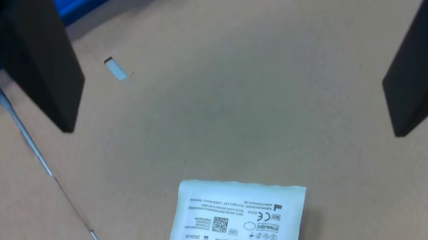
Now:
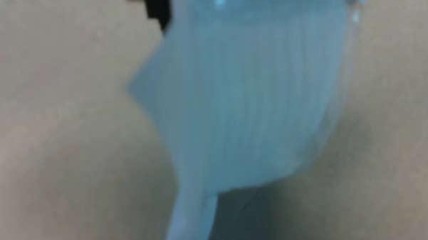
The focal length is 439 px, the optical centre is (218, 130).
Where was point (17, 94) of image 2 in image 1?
[134, 193]
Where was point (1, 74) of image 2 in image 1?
[128, 180]
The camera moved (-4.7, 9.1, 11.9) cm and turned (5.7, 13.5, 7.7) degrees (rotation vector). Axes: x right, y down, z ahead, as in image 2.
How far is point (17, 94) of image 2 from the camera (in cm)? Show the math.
Match in image 1: (134, 193)
Lens distortion: small
Corrected for the turn = (134, 193) rotated by (-5.7, -13.5, -7.7) degrees = (30, 264)
Parallax in y = 264 - 94 = 170 px
Pixels from centre = 264 - 130 = 134 px
Depth = (focal length · move down - pixels from centre · move ahead) / parallax = (439 · 9.1 - 134 · 11.9) / 170 = (3994.9 - 1594.6) / 170 = 2400.3 / 170 = 14.1 cm
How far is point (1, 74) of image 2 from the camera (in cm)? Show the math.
Match in image 1: (128, 180)
Lens distortion: small
Corrected for the turn = (128, 180) rotated by (-5.7, -13.5, -7.7) degrees = (22, 251)
Parallax in y = 251 - 74 = 177 px
Pixels from centre = 251 - 130 = 121 px
Depth = (focal length · move down - pixels from centre · move ahead) / parallax = (439 · 9.1 - 121 · 11.9) / 177 = (3994.9 - 1439.9) / 177 = 2555 / 177 = 14.4 cm
